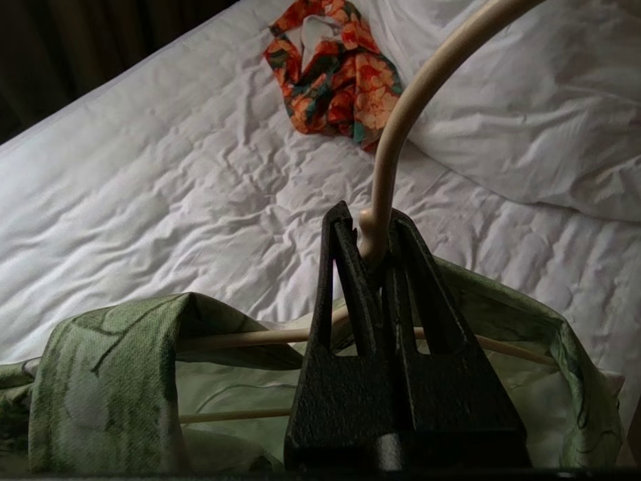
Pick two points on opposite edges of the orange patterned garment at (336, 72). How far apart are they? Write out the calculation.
Real span ≈ 22.5 cm
Opposite edges: (285, 105), (377, 47)
Span in the image = sqrt((377 - 285)^2 + (105 - 47)^2) = 109 px
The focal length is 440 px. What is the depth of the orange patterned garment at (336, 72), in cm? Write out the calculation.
Distance = focal length * real span / span in the image = 440 * 22.5 / 109 = 90.8 cm
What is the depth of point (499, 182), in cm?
85.4
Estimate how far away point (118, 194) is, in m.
0.786
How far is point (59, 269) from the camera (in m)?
0.703
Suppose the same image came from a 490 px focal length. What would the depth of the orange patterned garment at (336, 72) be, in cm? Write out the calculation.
Distance = focal length * real span / span in the image = 490 * 22.5 / 109 = 101.1 cm
